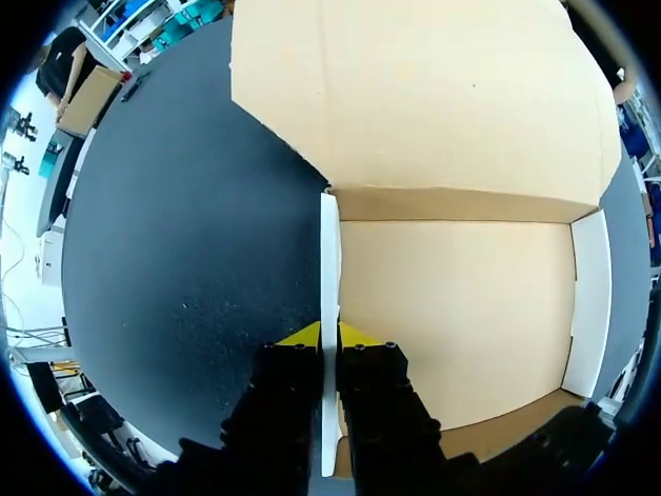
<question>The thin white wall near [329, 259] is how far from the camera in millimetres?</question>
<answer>97 millimeters</answer>
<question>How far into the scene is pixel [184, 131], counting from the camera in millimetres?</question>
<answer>153 millimeters</answer>
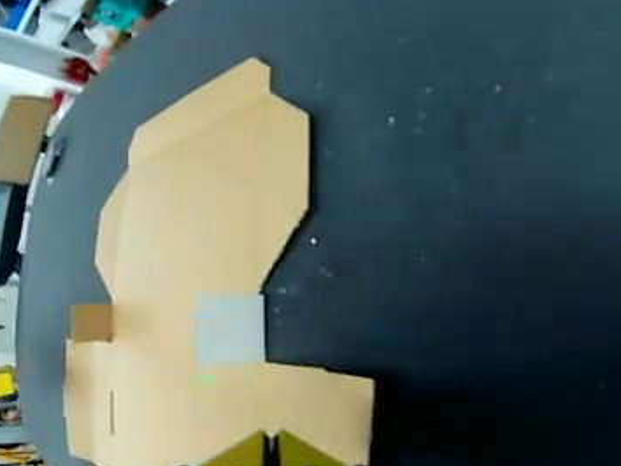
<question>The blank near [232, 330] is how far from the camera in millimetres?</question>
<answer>206 millimeters</answer>
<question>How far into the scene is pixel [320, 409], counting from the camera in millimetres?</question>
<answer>164 millimeters</answer>
